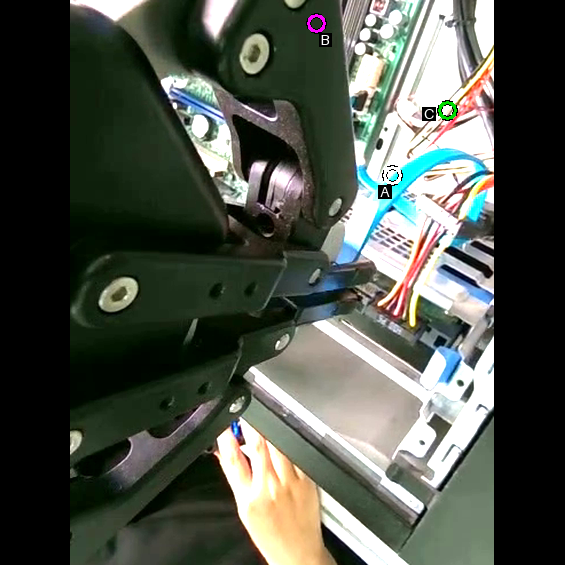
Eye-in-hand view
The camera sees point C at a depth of 22.1 centimeters.
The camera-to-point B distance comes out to 7.4 centimeters.
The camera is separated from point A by 14.4 centimeters.
